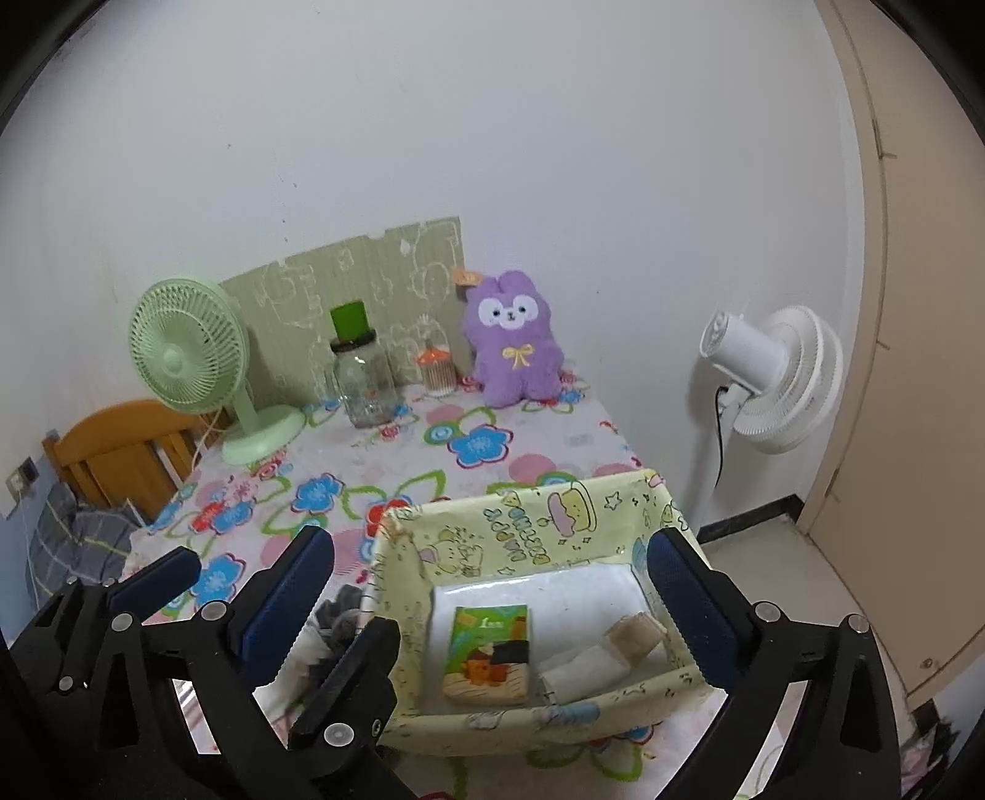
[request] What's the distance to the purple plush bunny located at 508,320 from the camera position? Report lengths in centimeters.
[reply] Roughly 54.7 cm.
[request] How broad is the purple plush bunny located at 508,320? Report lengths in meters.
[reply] I'd estimate 0.119 m.
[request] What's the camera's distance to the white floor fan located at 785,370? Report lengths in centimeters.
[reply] The white floor fan located at 785,370 sits about 50.8 cm away.
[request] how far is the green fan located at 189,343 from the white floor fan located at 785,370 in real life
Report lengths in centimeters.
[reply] I get 92.3 cm.
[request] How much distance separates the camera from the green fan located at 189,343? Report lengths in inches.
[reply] The depth is 15.1 in.
